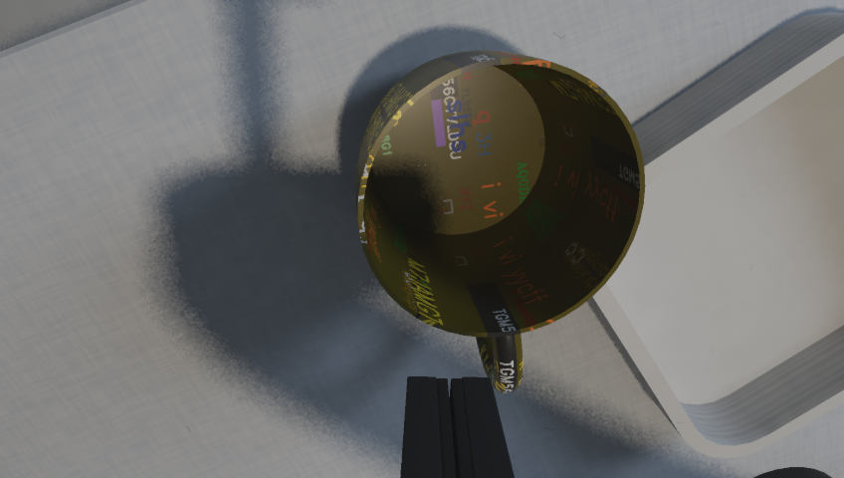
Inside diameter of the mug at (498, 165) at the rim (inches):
3.1
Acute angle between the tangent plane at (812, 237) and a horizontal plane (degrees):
0
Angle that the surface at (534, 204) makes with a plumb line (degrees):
11
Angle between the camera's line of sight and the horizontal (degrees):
66
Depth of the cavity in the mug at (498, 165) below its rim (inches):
2.6
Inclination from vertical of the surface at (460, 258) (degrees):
8
